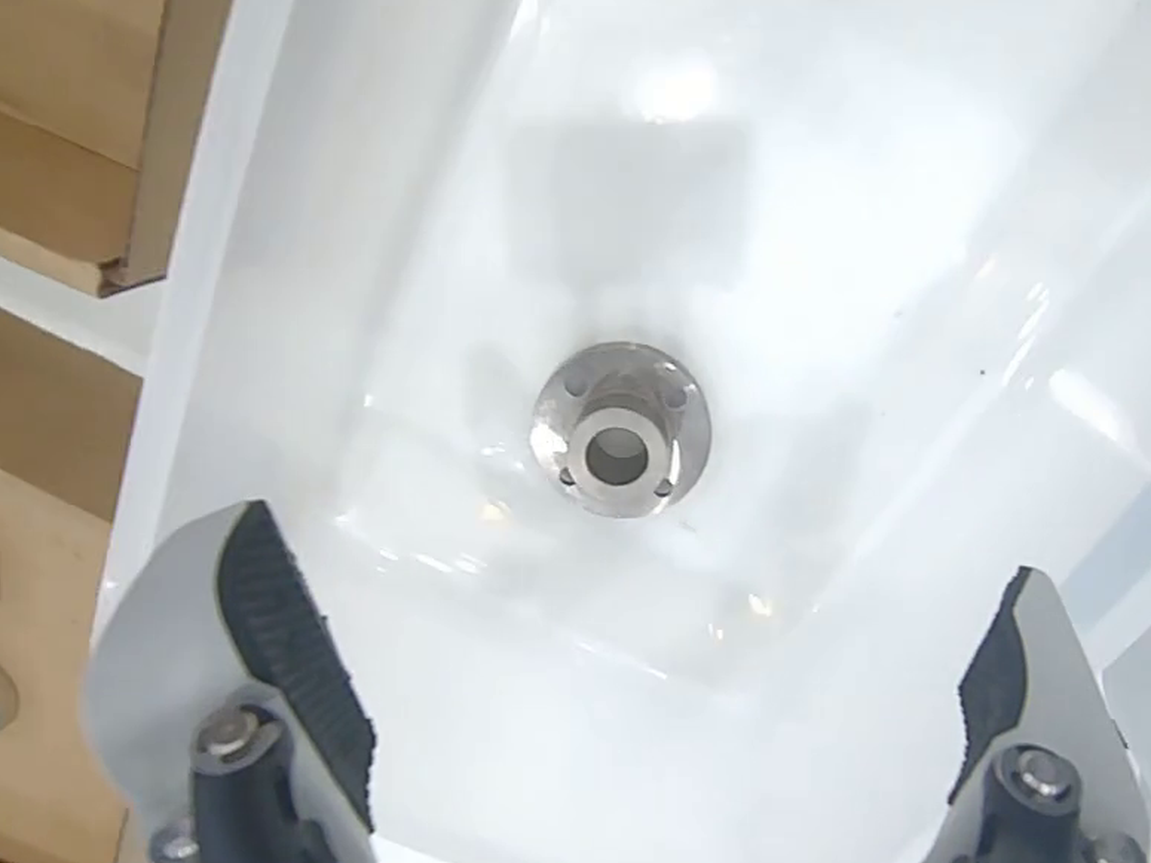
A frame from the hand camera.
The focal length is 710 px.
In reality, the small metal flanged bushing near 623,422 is 5 centimeters wide.
